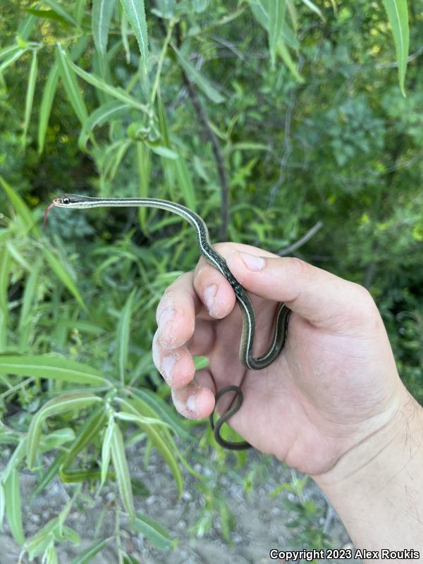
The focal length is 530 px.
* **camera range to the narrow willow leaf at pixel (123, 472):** 0.330 metres
